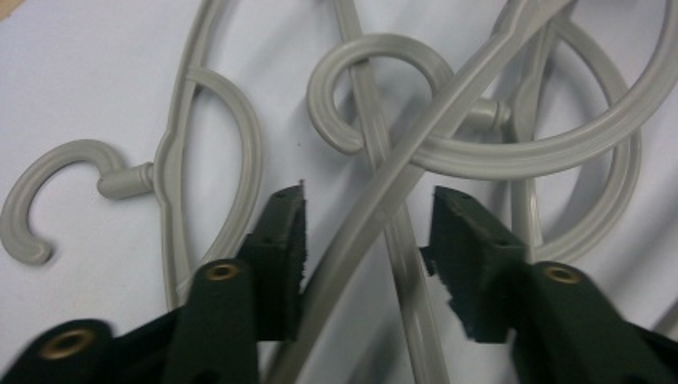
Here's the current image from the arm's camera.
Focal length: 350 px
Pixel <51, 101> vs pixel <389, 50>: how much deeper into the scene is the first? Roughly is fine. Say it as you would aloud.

five centimetres

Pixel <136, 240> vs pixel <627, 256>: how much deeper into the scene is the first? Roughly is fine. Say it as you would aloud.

three centimetres

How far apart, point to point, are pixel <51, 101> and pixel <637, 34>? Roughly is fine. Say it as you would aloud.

thirty-two centimetres

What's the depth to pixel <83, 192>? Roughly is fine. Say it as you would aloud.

eighteen centimetres

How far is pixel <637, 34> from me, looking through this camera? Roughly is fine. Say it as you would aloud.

seventeen centimetres

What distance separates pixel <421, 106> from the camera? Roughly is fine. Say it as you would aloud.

seventeen centimetres

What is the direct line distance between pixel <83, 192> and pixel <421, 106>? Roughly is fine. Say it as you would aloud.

eighteen centimetres

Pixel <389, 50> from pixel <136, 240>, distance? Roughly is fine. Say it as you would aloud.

fifteen centimetres

